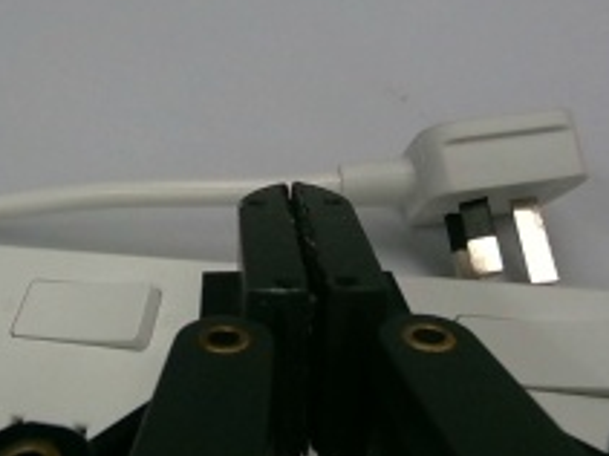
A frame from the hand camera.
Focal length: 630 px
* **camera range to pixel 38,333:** 4.8 in
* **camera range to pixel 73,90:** 8.1 in
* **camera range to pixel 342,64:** 8.3 in
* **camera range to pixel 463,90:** 7.9 in
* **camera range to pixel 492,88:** 7.9 in
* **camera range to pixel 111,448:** 2.5 in
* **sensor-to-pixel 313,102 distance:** 7.9 in
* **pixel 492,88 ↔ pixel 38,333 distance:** 6.0 in
